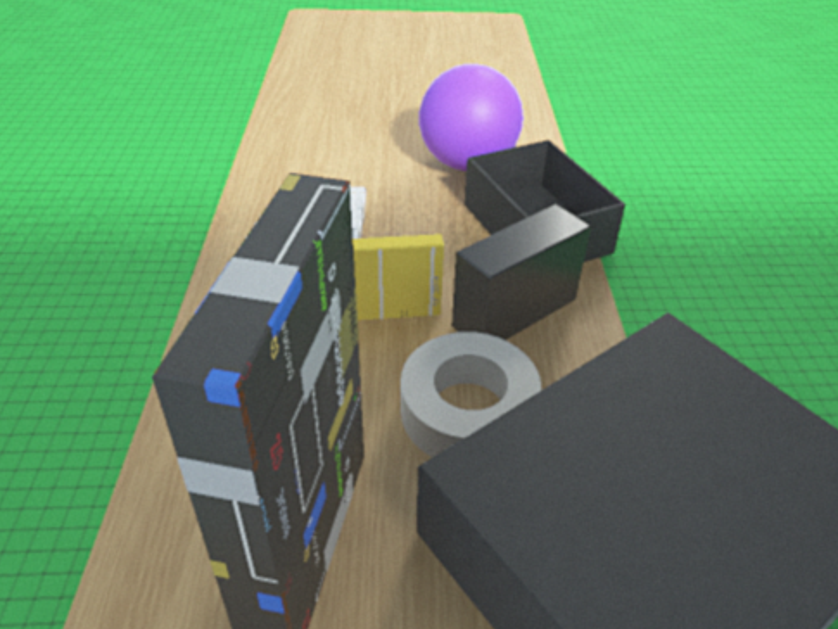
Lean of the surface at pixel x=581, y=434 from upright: 90°
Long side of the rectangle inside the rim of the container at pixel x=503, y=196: 2.9 inches
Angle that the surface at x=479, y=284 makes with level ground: 90°
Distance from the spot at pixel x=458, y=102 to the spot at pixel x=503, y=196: 2.9 inches
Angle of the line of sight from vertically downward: 47°
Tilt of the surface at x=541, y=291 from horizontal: 90°
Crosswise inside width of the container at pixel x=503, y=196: 2.1 inches
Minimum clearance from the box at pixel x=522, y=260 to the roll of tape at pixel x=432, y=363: 0.2 inches
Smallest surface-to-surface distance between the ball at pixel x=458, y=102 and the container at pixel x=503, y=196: 0.4 inches
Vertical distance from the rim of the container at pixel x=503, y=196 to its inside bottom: 1.3 inches
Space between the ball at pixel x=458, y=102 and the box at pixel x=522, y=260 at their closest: 3.5 inches
